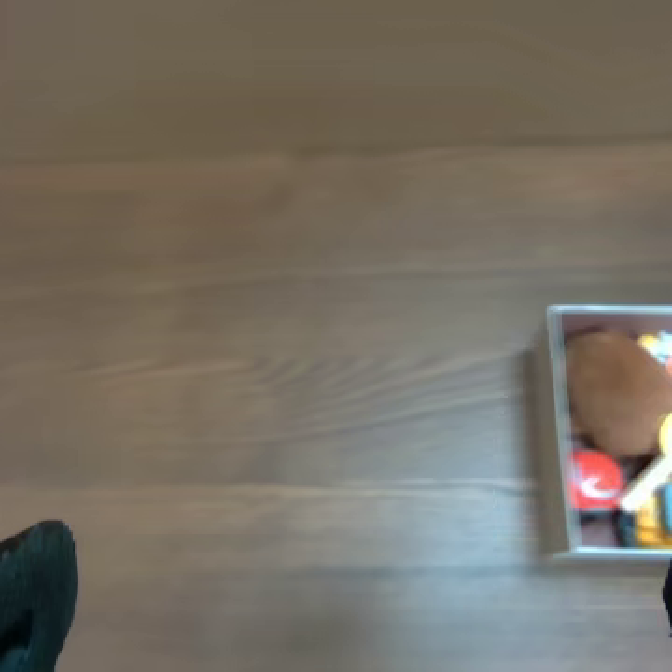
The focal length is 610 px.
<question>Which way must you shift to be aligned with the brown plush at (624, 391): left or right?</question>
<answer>Looks like right.</answer>
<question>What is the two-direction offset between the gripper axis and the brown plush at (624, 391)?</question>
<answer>Move 19 cm right and 18 cm down.</answer>
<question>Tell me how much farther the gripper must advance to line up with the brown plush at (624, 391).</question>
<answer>About 34 cm along the axis.</answer>
